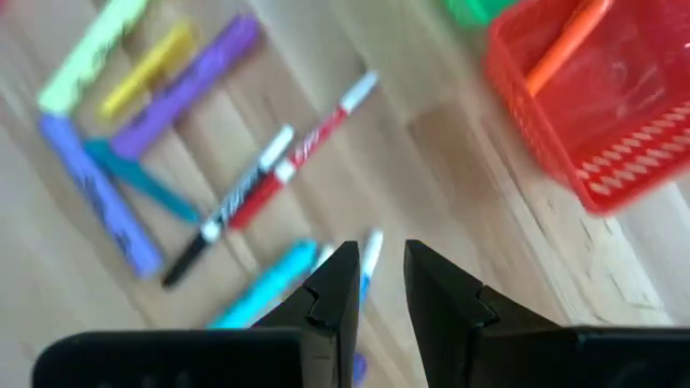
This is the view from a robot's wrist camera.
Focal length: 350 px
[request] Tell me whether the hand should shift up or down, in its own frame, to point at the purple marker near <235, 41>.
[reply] up
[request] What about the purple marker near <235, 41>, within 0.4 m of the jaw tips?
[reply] yes
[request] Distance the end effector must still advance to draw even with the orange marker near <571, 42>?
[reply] approximately 0.132 m
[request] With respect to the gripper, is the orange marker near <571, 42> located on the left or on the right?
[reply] right
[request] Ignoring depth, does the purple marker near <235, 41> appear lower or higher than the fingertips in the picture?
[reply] higher
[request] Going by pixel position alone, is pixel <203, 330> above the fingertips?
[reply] no
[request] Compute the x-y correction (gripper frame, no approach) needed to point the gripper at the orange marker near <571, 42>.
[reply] right by 0.122 m / up by 0.069 m
